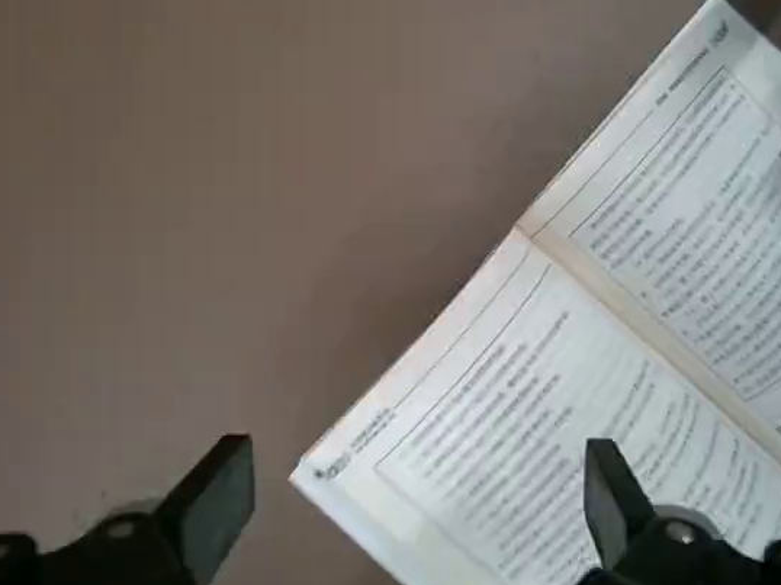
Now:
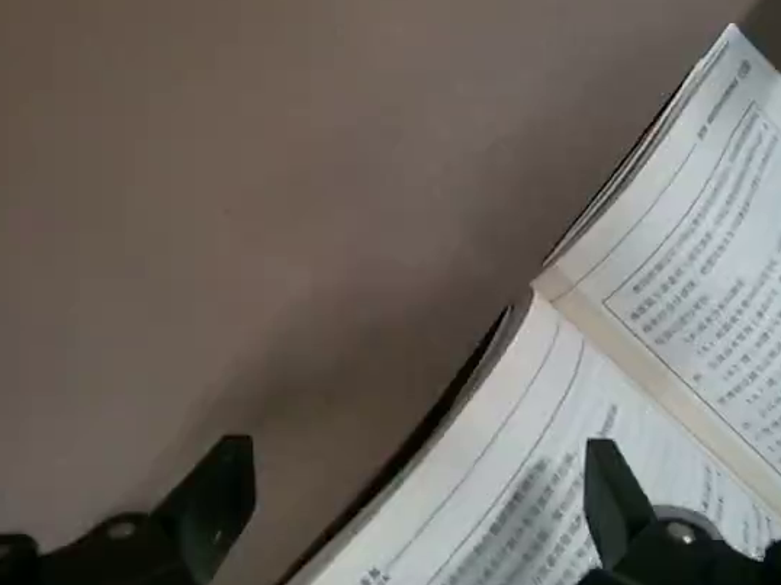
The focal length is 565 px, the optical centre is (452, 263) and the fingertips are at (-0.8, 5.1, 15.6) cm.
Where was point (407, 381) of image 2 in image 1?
[419, 294]
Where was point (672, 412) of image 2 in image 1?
[623, 320]
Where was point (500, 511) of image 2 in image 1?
[470, 378]
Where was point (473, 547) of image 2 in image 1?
[452, 399]
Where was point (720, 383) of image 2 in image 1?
[663, 300]
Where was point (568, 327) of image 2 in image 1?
[537, 254]
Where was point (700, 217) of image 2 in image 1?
[647, 169]
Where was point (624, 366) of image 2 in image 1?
[585, 283]
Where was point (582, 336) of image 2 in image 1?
[550, 260]
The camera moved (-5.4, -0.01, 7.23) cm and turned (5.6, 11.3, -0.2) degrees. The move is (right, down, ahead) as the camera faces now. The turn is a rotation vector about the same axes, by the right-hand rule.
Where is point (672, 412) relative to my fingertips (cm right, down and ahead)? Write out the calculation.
In image 1: (623, 320)
Lens distortion: small
With the camera's turn undone = (623, 320) rotated by (-5.6, -11.3, 0.2) degrees = (508, 374)
Parallax in x = 508 - 672 = -164 px
Pixels from centre = 508 - 452 = 56 px
Depth = (focal length × move right - pixels from centre × move ahead) / parallax = (565 × (-5.4) - 56 × 7.23) / (-164) = (-3051 - 404.88) / (-164) = -3455.88 / (-164) = 21.1 cm
Right of the camera = (x - centre x) × depth / focal length = (672 - 452) × 21.1 / 565 = 8.2 cm
Down from the camera = (y - centre y) × depth / focal length = (412 - 263) × 21.1 / 565 = 5.6 cm
From the fingertips = (right, down, depth) - fingertips = (8.2, 5.6, 21.1) - (-0.8, 5.1, 15.6) = (9.0, 0.5, 5.5) cm
Is that point where the fingertips would close? no
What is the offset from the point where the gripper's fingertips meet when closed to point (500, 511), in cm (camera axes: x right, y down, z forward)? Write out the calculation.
In image 1: (470, 378)
Lens distortion: small
With the camera's turn undone = (470, 378) rotated by (-5.6, -11.3, 0.2) degrees = (356, 439)
Parallax in x = 356 - 500 = -144 px
Pixels from centre = 356 - 452 = -96 px
Depth = (focal length × move right - pixels from centre × move ahead) / parallax = (565 × (-5.4) - (-96) × 7.23) / (-144) = (-3051 - (-694.08)) / (-144) = -2356.92 / (-144) = 16.4 cm
Right of the camera = (x - centre x) × depth / focal length = (500 - 452) × 16.4 / 565 = 1.4 cm
Down from the camera = (y - centre y) × depth / focal length = (511 - 263) × 16.4 / 565 = 7.2 cm
From the fingertips = (right, down, depth) - fingertips = (1.4, 7.2, 16.4) - (-0.8, 5.1, 15.6) = (2.2, 2.1, 0.8) cm
Is that point where the fingertips would close? no
